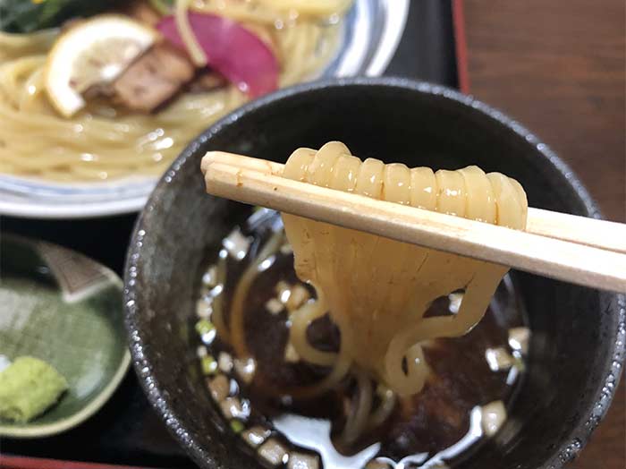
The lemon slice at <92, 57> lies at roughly 38 cm from the camera.
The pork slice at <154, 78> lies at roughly 37 cm from the camera.
